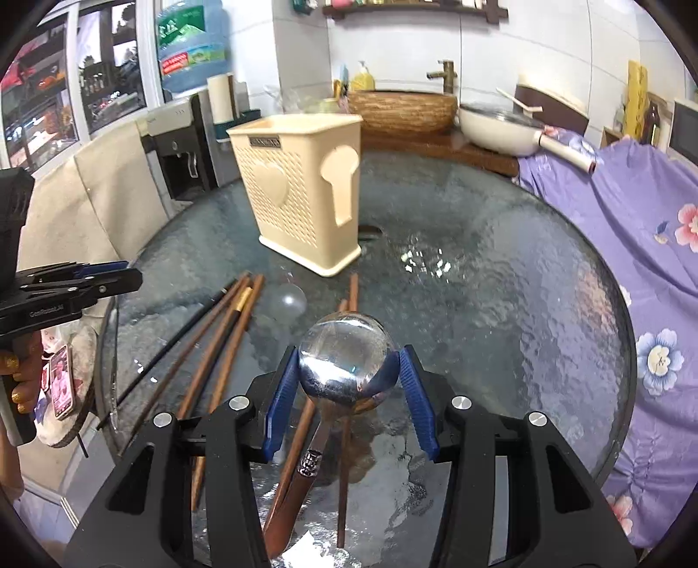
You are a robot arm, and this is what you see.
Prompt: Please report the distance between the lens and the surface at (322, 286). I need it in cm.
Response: Relative to the camera, the surface at (322, 286) sits at a depth of 27.9 cm.

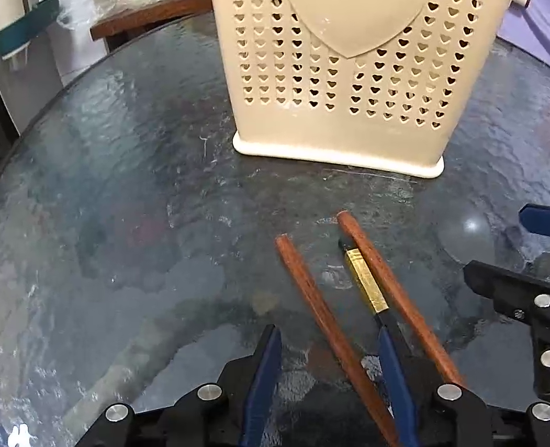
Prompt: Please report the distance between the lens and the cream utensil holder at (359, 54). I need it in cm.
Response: Relative to the camera, the cream utensil holder at (359, 54) sits at a depth of 13.0 cm.

